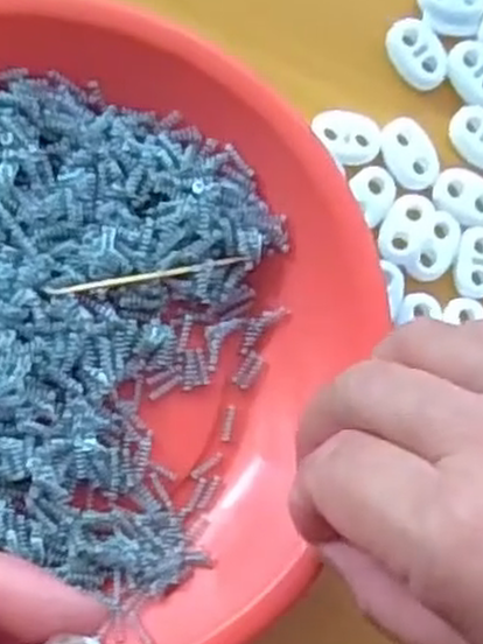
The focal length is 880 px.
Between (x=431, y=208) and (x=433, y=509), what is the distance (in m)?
0.13

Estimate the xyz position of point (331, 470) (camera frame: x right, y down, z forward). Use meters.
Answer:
(0.021, 0.035, 0.203)

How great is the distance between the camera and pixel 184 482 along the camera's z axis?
0.27 meters

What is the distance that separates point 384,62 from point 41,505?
17.6 centimetres

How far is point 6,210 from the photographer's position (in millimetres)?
261

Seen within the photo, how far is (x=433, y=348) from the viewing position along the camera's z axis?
21.4 cm

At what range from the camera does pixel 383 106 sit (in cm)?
29.5

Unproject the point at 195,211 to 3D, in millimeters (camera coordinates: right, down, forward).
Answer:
(-13, -31, 266)

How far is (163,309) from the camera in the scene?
0.883 feet

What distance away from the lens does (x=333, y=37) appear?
11.73 inches

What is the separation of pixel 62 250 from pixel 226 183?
52 millimetres

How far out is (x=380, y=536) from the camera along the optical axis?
0.19 metres

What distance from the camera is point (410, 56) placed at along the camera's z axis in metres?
0.29

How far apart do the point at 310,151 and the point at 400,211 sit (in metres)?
0.04

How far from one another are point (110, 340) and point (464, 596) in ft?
0.43

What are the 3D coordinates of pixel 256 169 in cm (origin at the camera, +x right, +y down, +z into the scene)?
(0.4, -4.3, 26.8)

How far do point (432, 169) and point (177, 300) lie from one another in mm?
92

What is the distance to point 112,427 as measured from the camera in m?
0.26
